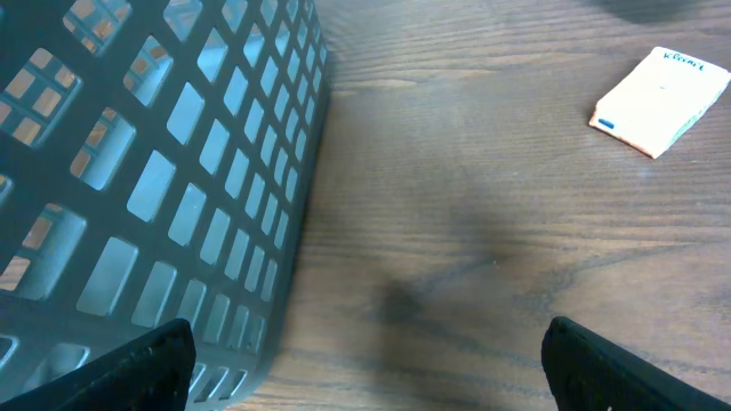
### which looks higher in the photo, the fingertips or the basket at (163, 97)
The basket at (163, 97).

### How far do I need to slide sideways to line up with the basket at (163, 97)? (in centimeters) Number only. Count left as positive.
7.5

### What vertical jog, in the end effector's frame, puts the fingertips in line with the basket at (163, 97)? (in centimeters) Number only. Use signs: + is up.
4.8

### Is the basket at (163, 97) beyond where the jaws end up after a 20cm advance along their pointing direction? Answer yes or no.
No.

